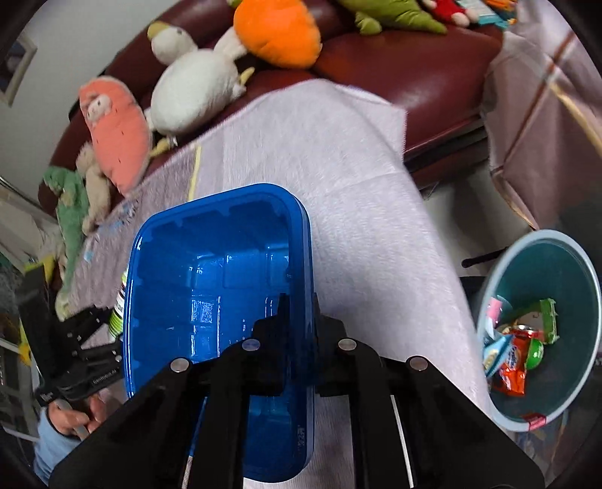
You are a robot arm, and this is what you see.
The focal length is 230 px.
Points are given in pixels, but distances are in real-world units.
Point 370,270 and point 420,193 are 609 mm apart.
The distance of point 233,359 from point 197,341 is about 121 mm.
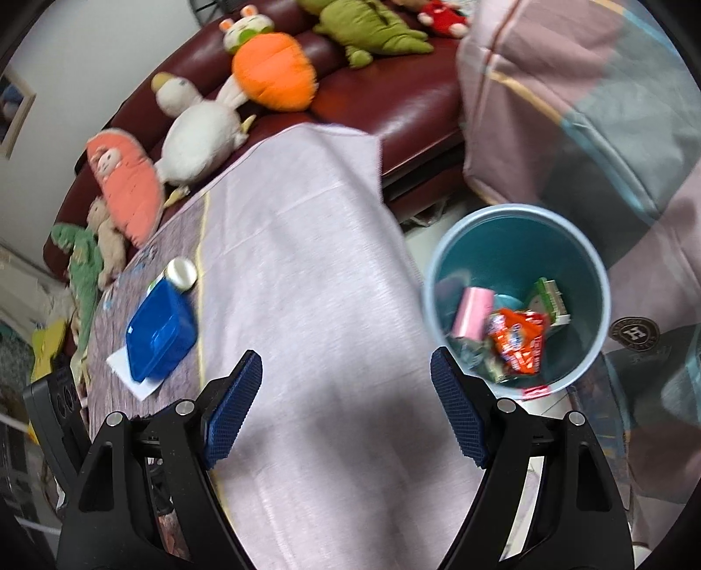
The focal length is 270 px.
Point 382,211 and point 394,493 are 362 mm apart.
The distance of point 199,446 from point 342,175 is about 360 mm.
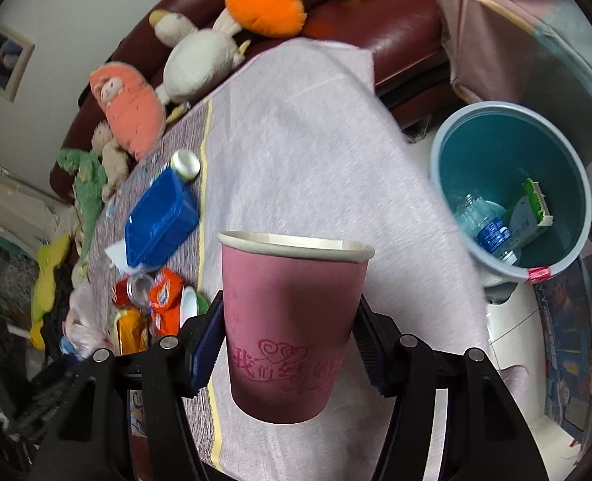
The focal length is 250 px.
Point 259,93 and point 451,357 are 432 mm apart.
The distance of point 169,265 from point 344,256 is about 334 mm.
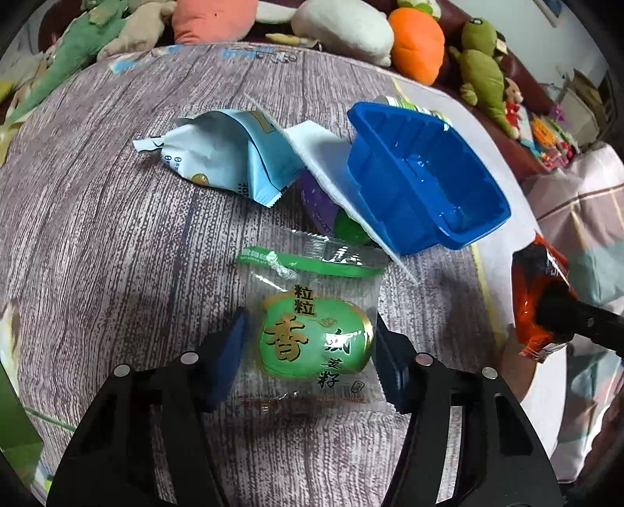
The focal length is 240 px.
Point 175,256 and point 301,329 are 90 mm apart.
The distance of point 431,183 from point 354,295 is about 177 mm.
